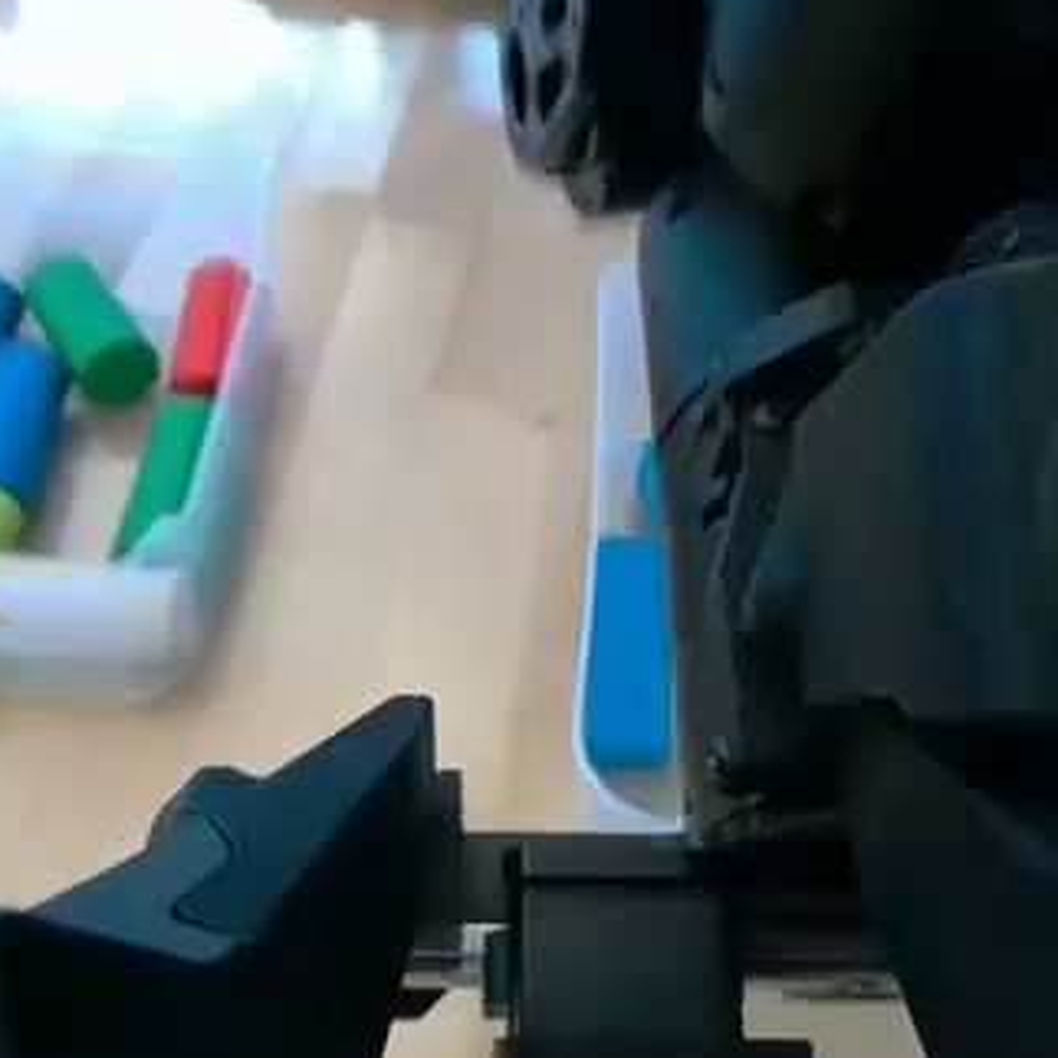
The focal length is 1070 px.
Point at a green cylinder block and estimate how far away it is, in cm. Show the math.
Location: (87, 323)
Edges: (55, 352), (122, 310)
Size in the image = √((122 − 55)² + (352 − 310)²) = 79 px
Physical size ≈ 3.0 cm
Depth = focal length × physical size ÷ size in the image = 1070 × 3.0 ÷ 79 = 40.6 cm
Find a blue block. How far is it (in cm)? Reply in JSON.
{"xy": [629, 671], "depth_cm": 33.7}
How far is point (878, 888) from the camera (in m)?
0.093
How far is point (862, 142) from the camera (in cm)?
12.6
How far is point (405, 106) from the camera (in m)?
0.561
